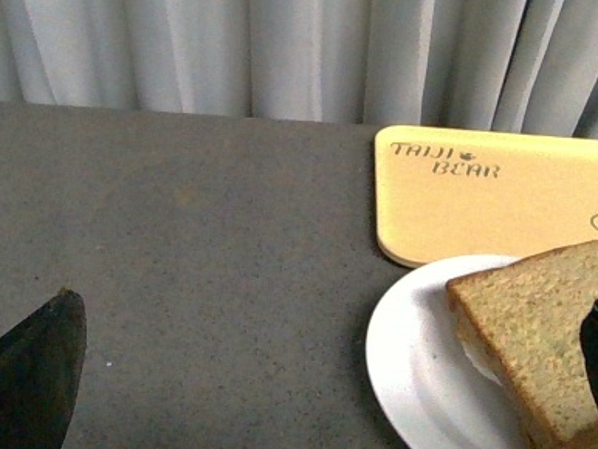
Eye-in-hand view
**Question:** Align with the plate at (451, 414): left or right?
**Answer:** right

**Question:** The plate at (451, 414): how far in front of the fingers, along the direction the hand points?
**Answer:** 16.9 centimeters

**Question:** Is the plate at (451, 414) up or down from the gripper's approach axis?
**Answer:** down

